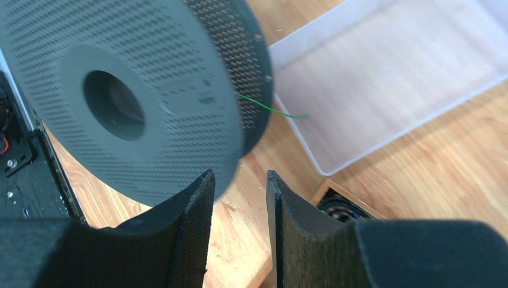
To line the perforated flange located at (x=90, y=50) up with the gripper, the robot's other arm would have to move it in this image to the right.
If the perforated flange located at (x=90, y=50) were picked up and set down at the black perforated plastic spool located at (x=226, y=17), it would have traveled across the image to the right.
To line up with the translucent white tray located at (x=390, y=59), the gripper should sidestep right.
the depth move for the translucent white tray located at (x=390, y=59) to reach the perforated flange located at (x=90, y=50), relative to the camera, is closer
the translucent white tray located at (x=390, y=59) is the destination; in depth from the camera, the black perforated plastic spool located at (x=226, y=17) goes farther
